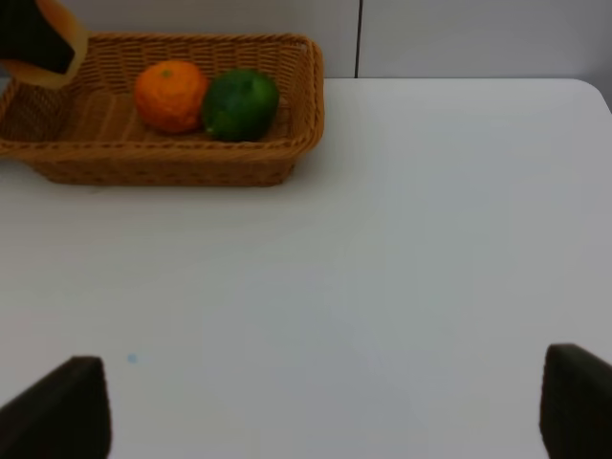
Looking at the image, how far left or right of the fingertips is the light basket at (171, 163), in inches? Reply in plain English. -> Should be 4.3 in left.
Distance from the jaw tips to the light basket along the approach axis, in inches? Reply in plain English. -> I'd say 15.7 in.
